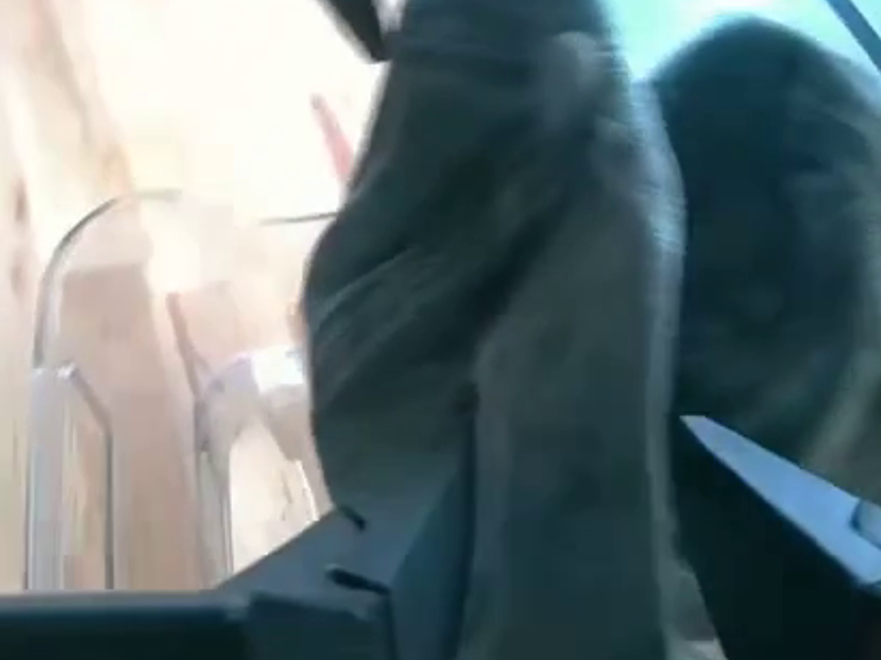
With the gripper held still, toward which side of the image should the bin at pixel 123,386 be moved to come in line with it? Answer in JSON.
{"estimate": "right"}
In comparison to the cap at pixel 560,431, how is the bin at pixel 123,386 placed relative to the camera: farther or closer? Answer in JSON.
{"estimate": "farther"}
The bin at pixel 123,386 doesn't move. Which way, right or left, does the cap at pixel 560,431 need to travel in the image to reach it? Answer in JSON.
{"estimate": "left"}
